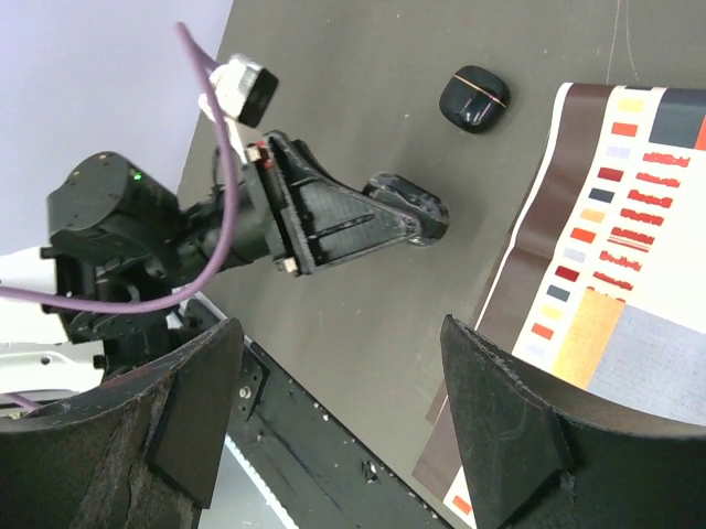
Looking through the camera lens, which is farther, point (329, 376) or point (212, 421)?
point (329, 376)

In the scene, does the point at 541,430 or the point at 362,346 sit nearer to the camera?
the point at 541,430

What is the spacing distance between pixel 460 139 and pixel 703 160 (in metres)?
0.16

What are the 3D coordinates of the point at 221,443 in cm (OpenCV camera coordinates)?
(-3.8, 5.1, 12.5)

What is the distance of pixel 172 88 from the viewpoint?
0.68m

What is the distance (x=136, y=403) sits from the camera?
0.252 feet

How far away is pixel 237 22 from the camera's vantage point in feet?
2.05

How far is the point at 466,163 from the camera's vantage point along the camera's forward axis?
0.35 metres

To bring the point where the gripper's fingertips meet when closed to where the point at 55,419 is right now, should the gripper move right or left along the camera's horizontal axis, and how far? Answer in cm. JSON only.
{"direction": "left", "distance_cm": 4.2}

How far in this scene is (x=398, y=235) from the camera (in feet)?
0.98

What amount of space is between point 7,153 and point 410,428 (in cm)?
62.6

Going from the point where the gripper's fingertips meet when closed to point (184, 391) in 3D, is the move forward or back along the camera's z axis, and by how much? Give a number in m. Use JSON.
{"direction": "back", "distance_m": 0.054}

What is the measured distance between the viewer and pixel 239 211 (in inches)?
12.03

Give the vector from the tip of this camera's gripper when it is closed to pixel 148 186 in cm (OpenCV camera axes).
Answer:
(-12.8, -7.2, 12.7)

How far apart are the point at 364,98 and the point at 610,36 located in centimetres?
21.8

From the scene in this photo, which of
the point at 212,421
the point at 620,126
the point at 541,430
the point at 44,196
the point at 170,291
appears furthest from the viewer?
the point at 44,196

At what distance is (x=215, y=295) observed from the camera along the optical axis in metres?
0.58

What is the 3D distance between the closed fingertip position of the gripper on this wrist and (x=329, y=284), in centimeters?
28.8

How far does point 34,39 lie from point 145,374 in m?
0.66

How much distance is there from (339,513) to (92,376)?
0.26 m

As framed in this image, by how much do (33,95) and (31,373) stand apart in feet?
1.33

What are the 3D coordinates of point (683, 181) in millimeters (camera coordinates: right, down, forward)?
(192, -51, 249)

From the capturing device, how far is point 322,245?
30.0cm

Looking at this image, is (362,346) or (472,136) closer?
(472,136)

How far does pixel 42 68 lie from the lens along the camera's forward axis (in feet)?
1.85

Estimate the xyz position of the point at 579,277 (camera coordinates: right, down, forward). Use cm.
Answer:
(14.8, 0.6, 28.0)

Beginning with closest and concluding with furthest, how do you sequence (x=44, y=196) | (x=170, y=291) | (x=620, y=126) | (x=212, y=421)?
(x=212, y=421) < (x=620, y=126) < (x=170, y=291) < (x=44, y=196)
